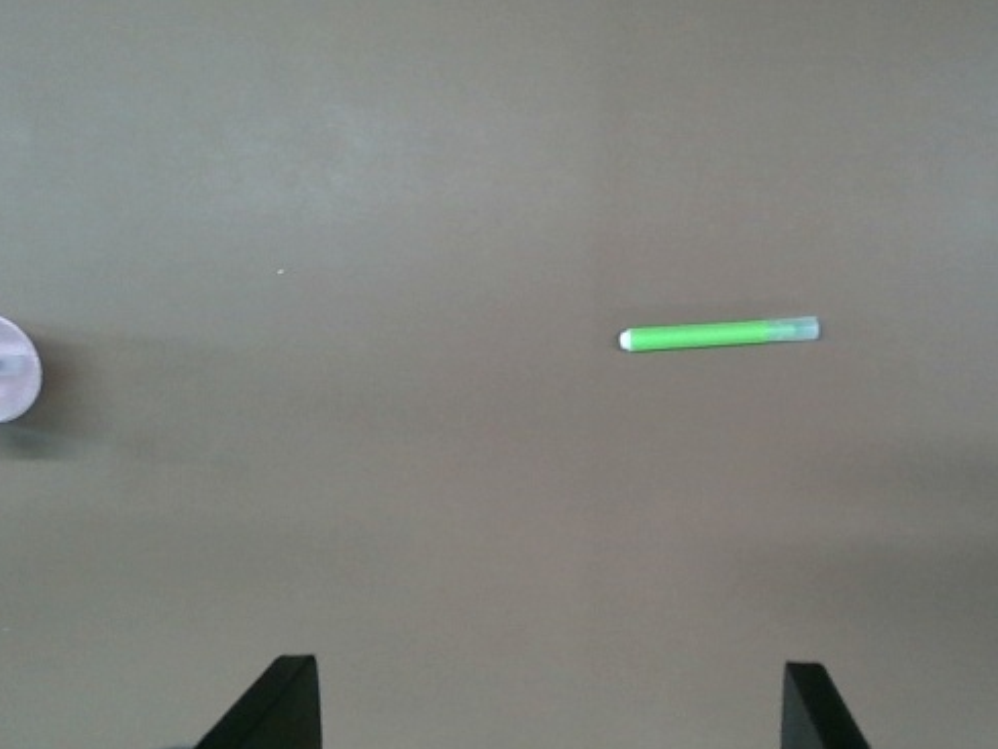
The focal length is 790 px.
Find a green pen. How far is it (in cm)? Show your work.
Pixel: (766, 329)
Opposite edges: (619, 341), (818, 327)
Apparent size = sqrt((818 - 619)^2 + (341 - 327)^2) = 199 px
True size ≈ 13.6 cm
Depth = focal length * true size / apparent size = 790 * 13.6 / 199 = 54.0 cm
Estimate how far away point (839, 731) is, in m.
0.121
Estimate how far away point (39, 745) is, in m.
0.629
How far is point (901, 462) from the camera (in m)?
0.548
